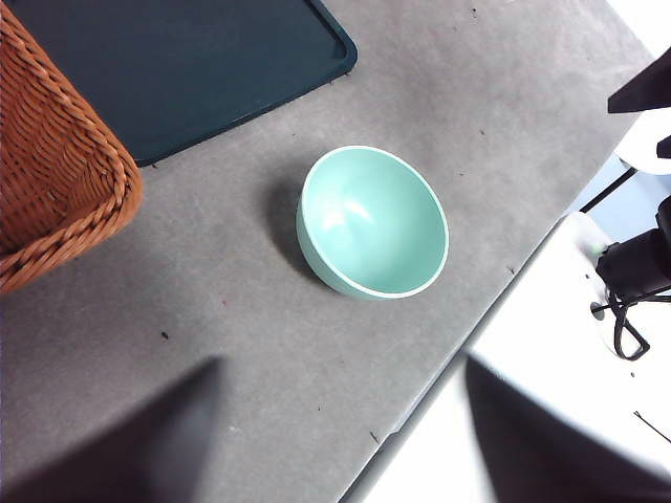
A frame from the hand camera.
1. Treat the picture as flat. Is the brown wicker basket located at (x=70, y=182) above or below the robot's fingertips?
Above.
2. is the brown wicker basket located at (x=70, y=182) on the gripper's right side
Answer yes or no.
No.
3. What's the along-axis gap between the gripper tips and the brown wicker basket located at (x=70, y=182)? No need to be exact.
0.18 meters.
